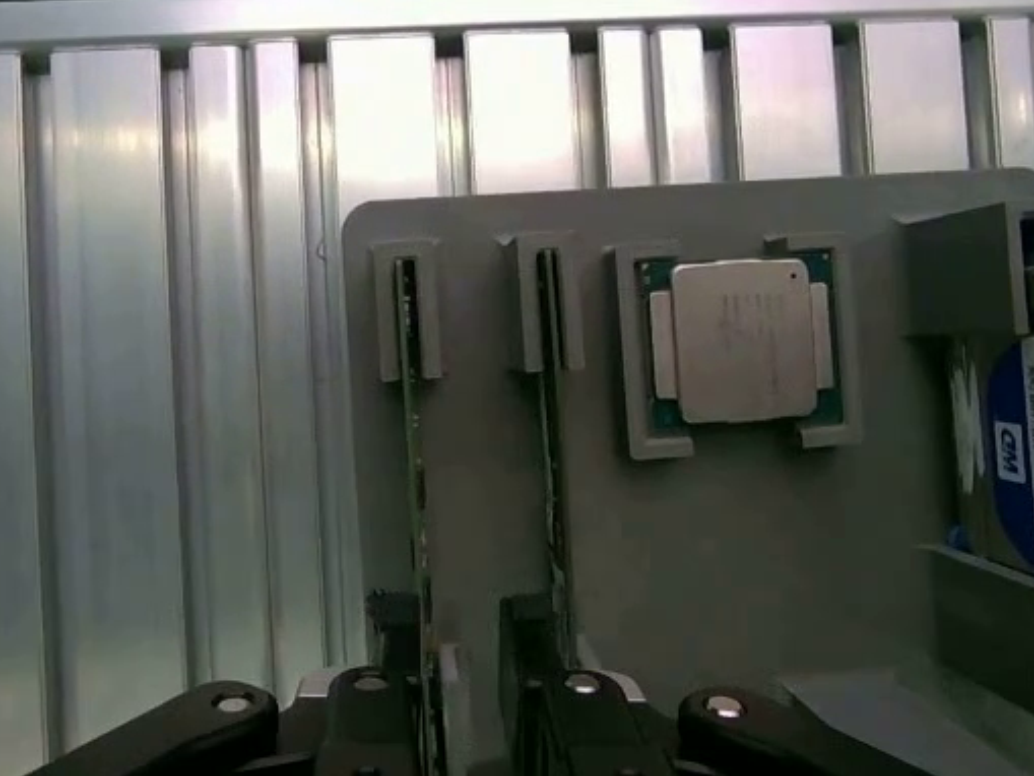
Operator: camera to the square silver processor chip distance pls
Robot: Roughly 21.2 cm.
Operator: 2 cm of clearance, enough for the square silver processor chip?
Robot: no
